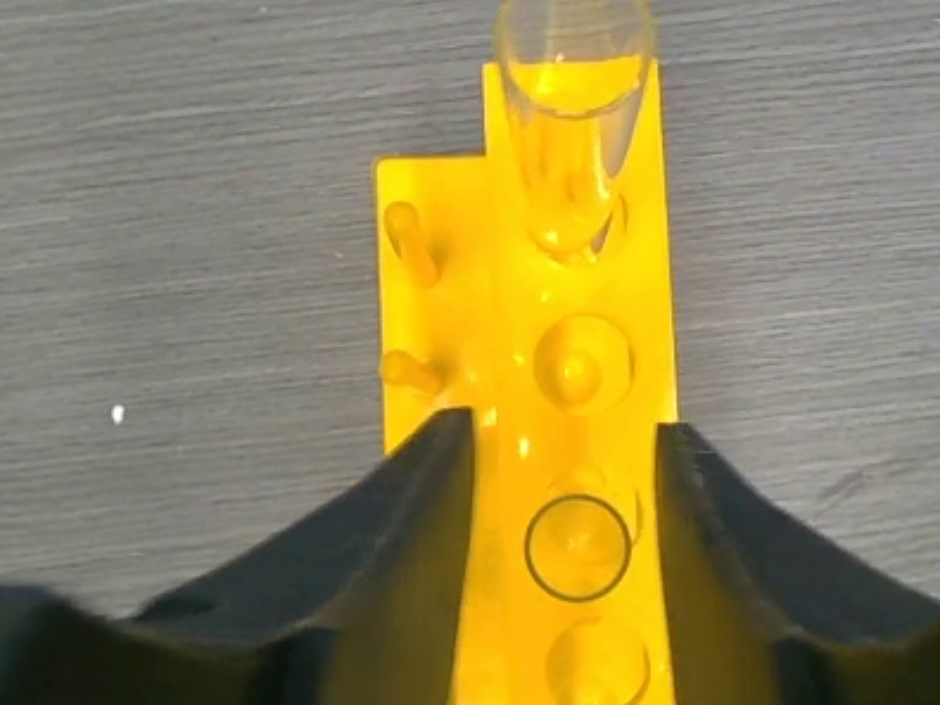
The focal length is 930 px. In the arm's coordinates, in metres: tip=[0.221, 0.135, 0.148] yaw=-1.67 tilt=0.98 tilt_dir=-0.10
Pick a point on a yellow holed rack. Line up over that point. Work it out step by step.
Yellow holed rack: at (570, 366)
Going straight down, the gripper lands at: (563, 448)
Gap right in the picture ≈ 0.002 m
Gap up in the picture ≈ 0.017 m
Picture right, in the arm's axes = (cos(yaw), sin(yaw)) = (cos(-1.67), sin(-1.67)) = (-0.099, -0.995)
Picture up, in the arm's axes = (-sin(yaw), cos(yaw)) = (0.995, -0.099)
Move = gap right * picture right + gap up * picture up = 0.002 * (-0.099, -0.995) + 0.017 * (0.995, -0.099) = (0.017, -0.004) m
Target = tip + move = (0.221, 0.135) + (0.017, -0.004) = (0.238, 0.131) m
Length of the move = sqrt(0.017^2 + (-0.004)^2) = 0.017 m
Lined up already (within 0.02 m)? 0.017 < 0.02, so yes
